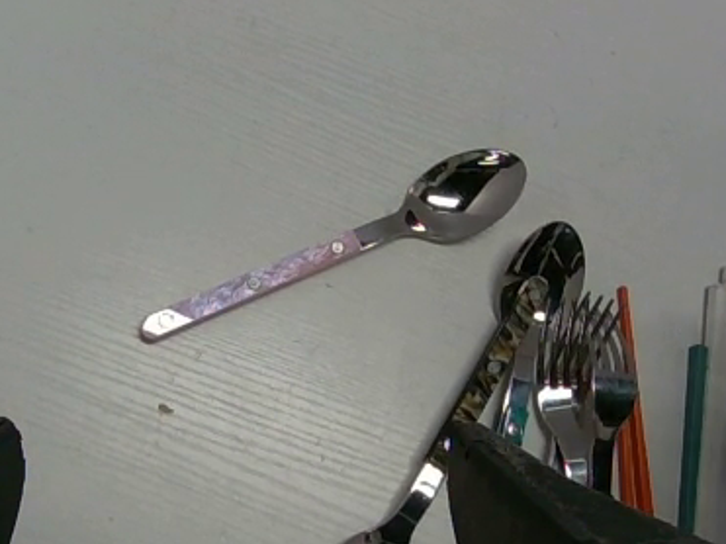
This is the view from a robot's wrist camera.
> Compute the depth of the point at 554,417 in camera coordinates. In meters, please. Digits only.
0.39
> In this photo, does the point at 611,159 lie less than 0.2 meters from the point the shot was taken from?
No.
